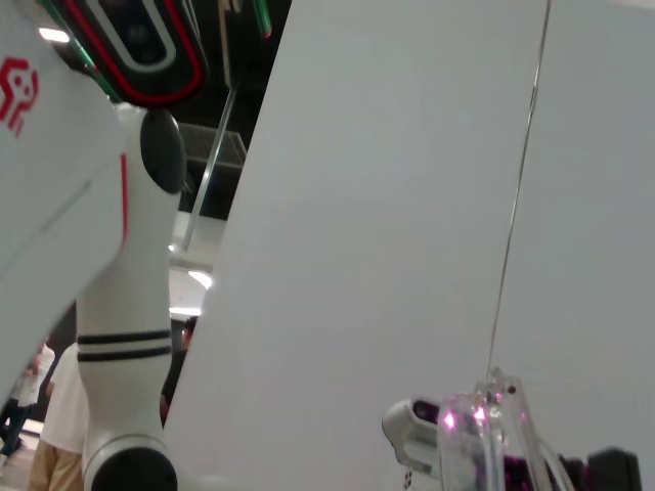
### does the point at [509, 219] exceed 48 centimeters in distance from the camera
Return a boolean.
True

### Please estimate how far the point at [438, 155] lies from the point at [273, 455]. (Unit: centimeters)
46.6 centimeters.

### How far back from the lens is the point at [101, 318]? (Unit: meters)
0.456 meters.

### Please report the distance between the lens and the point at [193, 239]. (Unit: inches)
173.4 inches.

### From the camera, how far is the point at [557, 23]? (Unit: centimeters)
93.3 centimeters.

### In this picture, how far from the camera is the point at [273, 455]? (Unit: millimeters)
776 millimeters.

